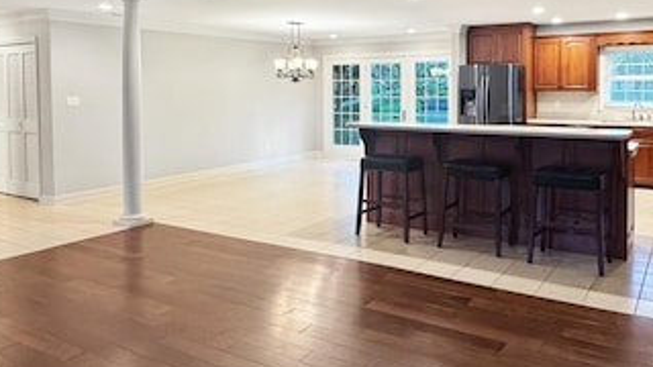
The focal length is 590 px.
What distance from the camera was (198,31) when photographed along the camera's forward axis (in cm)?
912

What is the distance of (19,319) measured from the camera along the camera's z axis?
145 inches

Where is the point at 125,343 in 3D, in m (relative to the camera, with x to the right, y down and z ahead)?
(-1.10, 0.87, 3.30)

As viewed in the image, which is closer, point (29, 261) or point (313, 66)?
point (29, 261)

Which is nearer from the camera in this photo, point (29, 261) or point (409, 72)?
point (29, 261)

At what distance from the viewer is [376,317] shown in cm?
360

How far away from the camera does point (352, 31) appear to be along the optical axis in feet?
32.2

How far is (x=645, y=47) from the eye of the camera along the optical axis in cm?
801

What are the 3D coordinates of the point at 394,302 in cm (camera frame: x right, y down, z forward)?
(45, 77, 384)

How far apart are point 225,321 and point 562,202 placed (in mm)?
2980

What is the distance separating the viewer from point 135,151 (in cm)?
638

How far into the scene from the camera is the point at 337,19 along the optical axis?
8181mm

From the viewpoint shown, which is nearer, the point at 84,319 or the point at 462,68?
the point at 84,319

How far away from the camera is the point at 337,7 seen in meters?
6.99

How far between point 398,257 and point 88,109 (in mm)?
5045

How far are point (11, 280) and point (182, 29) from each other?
17.5 ft

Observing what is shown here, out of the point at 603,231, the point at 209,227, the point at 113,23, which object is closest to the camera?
the point at 603,231

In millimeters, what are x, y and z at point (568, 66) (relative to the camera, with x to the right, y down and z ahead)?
(3534, -1719, 8383)

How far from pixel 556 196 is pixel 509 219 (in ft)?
1.51

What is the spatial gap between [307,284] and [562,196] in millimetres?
2301

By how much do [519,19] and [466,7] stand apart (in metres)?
1.52

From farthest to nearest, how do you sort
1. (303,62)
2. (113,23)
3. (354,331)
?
(303,62)
(113,23)
(354,331)

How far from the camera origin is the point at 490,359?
3.00 m
